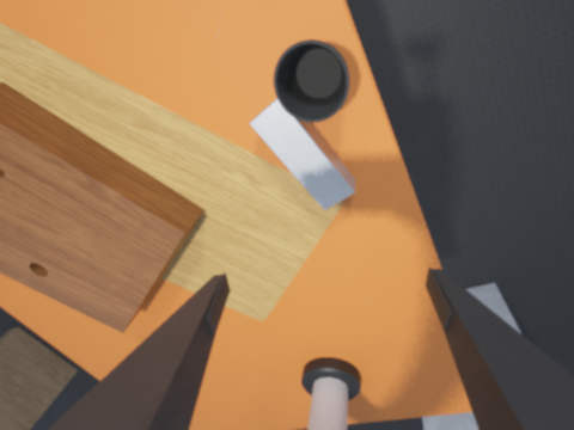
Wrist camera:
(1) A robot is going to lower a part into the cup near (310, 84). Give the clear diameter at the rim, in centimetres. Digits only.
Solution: 4.7
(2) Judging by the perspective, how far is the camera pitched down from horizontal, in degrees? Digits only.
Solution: 56
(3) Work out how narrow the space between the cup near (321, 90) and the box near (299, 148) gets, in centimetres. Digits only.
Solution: 0.6
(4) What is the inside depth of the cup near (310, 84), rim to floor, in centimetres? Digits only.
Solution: 4.6
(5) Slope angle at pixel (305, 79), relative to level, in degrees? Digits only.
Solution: 1
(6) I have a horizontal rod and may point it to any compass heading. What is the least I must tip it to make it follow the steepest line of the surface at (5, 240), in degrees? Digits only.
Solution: 0
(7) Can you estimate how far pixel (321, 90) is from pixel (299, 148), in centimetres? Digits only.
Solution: 5.0
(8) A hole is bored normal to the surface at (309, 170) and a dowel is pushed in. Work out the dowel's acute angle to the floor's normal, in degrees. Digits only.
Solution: 0
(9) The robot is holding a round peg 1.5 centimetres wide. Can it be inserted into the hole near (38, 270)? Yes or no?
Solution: Yes.
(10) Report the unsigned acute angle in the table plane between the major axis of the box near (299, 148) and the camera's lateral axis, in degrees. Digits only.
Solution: 48
